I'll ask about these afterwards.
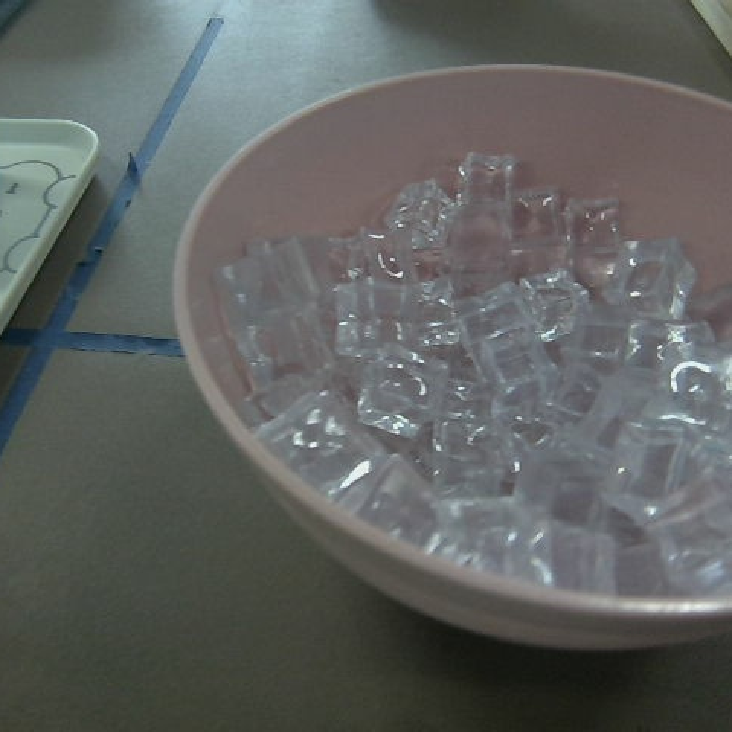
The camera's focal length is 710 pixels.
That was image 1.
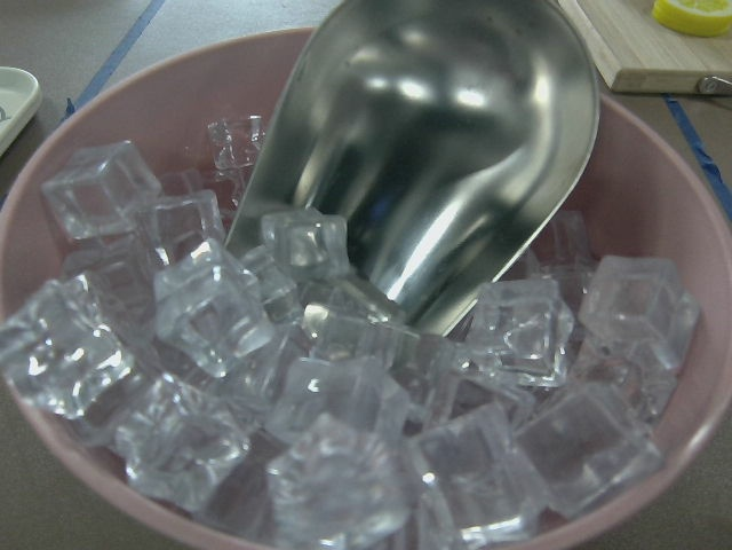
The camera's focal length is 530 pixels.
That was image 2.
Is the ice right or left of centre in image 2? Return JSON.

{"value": "left"}

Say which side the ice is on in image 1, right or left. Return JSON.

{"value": "right"}

